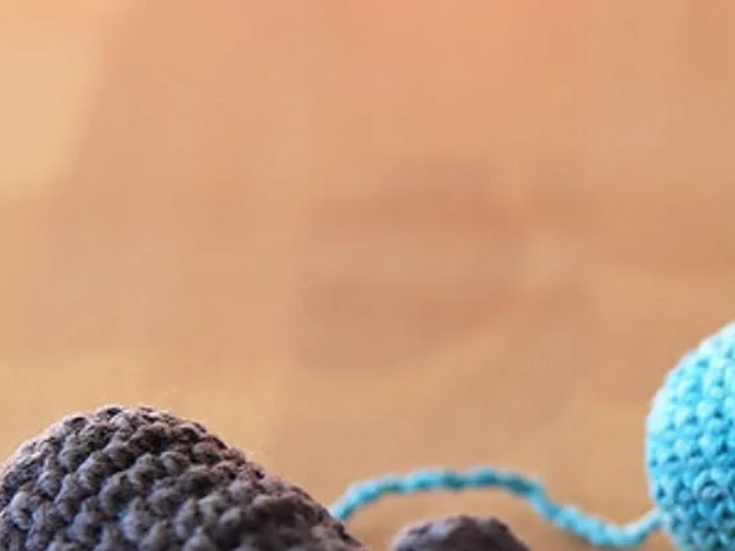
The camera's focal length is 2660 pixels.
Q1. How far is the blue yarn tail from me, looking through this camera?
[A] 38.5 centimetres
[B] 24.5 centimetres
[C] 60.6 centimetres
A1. A

